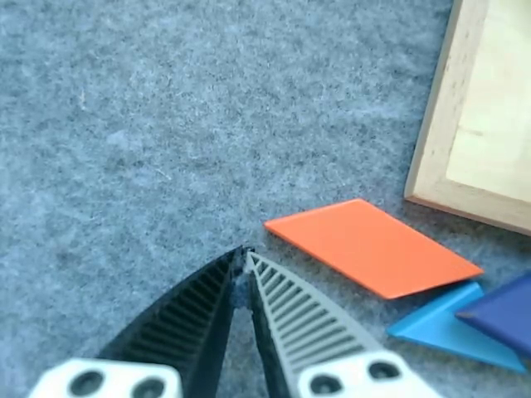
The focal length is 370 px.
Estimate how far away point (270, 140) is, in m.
0.14
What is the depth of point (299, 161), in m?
0.14
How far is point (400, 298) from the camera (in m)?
0.13
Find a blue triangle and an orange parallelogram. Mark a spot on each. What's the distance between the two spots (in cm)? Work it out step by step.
Blue triangle: at (434, 327), depth: about 12.2 cm
Orange parallelogram: at (351, 235), depth: about 12.4 cm
Gap in the image plane: about 3.9 cm
Depth gap = 12.4 - 12.2 = 0.2 cm
Straight-line distance = sqrt(gap in the image plane^2 + depth gap^2) = sqrt(3.9^2 + 0.2^2) = 3.9 cm
